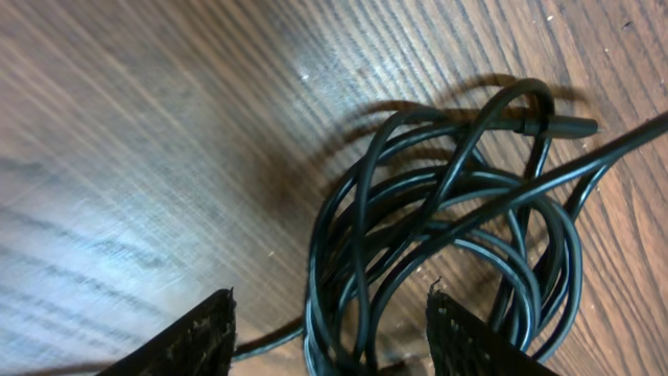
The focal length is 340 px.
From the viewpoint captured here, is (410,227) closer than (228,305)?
No

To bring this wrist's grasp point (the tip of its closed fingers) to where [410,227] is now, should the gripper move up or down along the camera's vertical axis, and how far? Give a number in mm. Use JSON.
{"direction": "up", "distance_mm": 20}

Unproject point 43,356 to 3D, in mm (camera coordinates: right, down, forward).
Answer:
(-109, 63, 125)

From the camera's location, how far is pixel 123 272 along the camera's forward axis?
0.120 meters

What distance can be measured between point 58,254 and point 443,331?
0.125 meters

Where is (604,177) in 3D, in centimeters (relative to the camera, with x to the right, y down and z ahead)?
(11.8, -0.5, 14.7)

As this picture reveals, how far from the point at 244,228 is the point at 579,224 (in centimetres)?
14.7

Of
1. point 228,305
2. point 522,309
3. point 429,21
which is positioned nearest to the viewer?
point 228,305

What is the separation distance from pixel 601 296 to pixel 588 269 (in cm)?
2.2

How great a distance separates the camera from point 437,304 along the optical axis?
0.285 ft

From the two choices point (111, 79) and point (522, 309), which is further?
point (522, 309)

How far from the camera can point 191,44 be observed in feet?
0.331

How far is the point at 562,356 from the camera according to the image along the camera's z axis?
18.3 centimetres

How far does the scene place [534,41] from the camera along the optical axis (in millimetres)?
120

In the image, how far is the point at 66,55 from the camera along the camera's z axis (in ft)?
0.315

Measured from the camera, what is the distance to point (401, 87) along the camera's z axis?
0.117 m

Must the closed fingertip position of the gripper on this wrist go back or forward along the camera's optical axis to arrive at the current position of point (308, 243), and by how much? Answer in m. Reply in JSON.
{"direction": "forward", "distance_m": 0.035}

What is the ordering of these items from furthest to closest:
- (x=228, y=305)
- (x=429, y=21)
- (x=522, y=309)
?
(x=522, y=309)
(x=429, y=21)
(x=228, y=305)

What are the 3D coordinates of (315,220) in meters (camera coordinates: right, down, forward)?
(-0.007, 0.012, 0.127)

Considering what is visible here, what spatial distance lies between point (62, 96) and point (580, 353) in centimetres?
26.0

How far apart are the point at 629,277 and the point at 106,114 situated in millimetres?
241

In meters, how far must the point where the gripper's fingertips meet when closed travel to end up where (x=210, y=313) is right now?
0.033

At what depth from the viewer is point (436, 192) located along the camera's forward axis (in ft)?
0.381

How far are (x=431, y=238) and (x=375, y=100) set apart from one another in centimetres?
5.2

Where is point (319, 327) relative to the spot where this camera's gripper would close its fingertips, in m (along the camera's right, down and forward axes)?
(-0.005, 0.017, 0.029)

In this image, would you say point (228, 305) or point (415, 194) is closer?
point (228, 305)

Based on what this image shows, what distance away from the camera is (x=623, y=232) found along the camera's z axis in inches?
6.30
